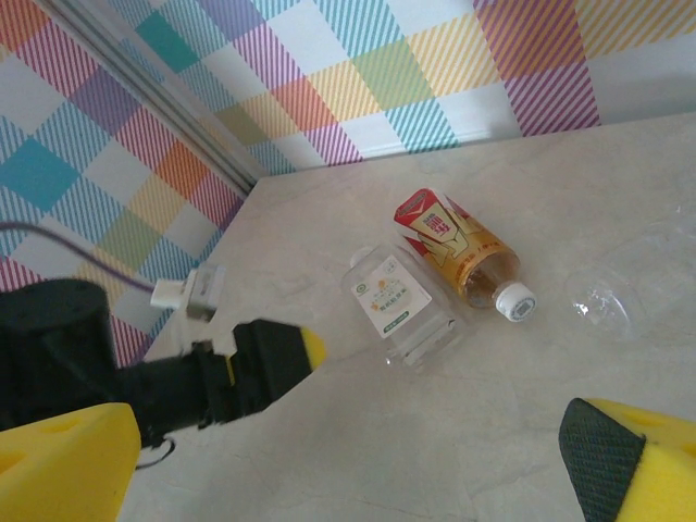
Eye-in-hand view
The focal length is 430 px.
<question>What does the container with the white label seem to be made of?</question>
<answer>Clear plastic</answer>
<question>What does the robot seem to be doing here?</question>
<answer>Possibly picking up bottles</answer>
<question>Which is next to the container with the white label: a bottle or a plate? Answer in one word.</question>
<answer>Bottle</answer>
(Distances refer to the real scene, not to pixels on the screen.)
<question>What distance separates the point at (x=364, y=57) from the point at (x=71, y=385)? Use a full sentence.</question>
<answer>Measured point to point, the point at (x=364, y=57) and the point at (x=71, y=385) are 19.0 in apart.</answer>
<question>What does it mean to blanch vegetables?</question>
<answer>Boil briefly, then cool quickly</answer>
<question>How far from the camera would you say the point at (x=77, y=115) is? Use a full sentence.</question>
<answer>In camera coordinates, the point at (x=77, y=115) has a depth of 28.1 in.</answer>
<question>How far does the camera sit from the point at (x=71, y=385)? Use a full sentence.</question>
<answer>The point at (x=71, y=385) appears at a camera distance of 9.9 in.</answer>
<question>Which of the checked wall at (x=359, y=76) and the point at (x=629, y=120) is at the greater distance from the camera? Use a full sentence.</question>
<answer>Between the point at (x=629, y=120) and the checked wall at (x=359, y=76), the one that lies farther from the camera is the checked wall at (x=359, y=76).</answer>
